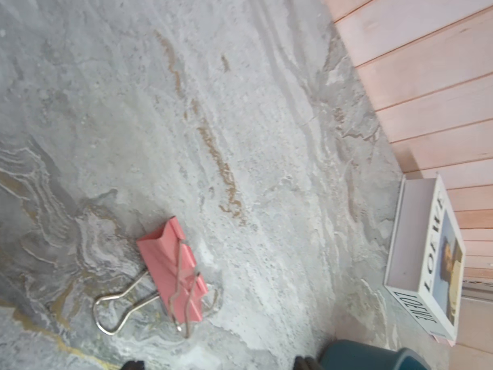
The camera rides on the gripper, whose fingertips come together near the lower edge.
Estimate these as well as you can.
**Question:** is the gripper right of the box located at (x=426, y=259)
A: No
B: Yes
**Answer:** A: No

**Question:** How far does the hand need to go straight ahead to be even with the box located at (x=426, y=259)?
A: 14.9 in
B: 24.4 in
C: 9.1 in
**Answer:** C: 9.1 in

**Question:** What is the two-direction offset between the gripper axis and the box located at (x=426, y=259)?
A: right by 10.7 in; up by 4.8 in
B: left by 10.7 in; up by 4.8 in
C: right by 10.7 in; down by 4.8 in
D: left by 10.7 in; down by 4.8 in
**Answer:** C: right by 10.7 in; down by 4.8 in

